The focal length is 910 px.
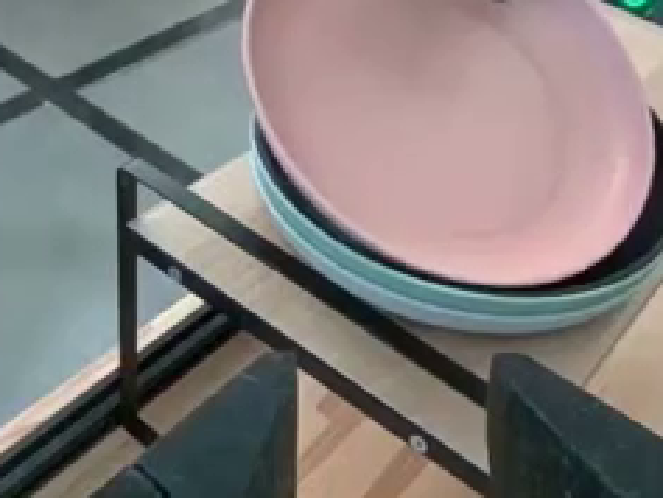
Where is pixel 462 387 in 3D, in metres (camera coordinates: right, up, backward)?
(0.050, -0.053, -0.350)

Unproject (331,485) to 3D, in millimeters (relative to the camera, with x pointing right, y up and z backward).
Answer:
(0, -128, -492)

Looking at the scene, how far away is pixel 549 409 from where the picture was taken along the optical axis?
0.290ft

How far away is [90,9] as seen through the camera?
2566 millimetres

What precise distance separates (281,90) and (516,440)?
0.304m

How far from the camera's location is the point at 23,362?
1603 mm

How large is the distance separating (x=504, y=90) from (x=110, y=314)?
4.537 ft

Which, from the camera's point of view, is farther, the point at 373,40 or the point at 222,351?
the point at 222,351

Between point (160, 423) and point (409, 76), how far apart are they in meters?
0.235

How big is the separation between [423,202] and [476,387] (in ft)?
0.281

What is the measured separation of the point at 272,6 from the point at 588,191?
0.529 feet

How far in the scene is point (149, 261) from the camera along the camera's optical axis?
16.01 inches

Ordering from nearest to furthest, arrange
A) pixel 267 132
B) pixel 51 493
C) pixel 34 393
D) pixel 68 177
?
pixel 267 132
pixel 51 493
pixel 34 393
pixel 68 177

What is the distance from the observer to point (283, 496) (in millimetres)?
89

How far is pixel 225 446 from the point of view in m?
0.079

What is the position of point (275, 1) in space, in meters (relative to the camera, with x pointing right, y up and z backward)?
(-0.025, 0.108, -0.393)

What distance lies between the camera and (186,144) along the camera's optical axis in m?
2.152

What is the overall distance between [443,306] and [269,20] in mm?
144

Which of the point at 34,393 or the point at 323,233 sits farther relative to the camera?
the point at 34,393

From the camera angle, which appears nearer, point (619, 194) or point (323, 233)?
point (323, 233)

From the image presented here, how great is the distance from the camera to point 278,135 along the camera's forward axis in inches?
14.30

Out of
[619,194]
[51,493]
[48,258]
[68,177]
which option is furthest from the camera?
[68,177]

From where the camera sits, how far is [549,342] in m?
0.377
